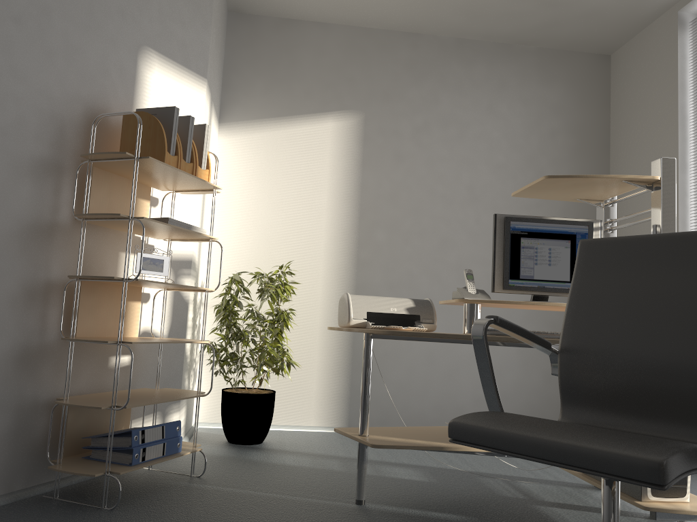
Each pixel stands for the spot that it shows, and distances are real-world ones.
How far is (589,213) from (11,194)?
390 centimetres

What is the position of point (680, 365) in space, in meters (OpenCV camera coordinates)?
(0.83, 0.26, 1.50)

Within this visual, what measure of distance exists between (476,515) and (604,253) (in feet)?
4.19

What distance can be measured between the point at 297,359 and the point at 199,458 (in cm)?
119

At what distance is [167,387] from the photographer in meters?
3.24

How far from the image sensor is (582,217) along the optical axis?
4.62m

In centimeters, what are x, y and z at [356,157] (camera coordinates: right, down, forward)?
(6, -77, 445)

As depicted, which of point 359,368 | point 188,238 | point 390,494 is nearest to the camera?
point 390,494

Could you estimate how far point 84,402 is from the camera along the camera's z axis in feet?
7.86

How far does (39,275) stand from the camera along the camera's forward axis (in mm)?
2445

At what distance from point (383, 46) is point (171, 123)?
7.78 feet

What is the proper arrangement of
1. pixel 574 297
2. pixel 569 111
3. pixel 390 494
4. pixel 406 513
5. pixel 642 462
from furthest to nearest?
pixel 569 111 → pixel 390 494 → pixel 406 513 → pixel 574 297 → pixel 642 462

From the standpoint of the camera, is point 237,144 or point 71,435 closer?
point 71,435

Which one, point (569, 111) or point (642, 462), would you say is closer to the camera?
point (642, 462)

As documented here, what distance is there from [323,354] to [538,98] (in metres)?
2.56

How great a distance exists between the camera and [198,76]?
3.47 meters

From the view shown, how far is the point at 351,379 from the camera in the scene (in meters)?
4.28

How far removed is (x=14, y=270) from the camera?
2336 mm

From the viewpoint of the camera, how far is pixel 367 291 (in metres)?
4.36

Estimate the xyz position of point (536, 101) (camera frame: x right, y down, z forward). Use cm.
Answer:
(145, -124, 467)

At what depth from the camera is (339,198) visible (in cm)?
440

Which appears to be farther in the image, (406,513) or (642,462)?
(406,513)

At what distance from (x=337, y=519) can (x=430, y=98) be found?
10.6 feet
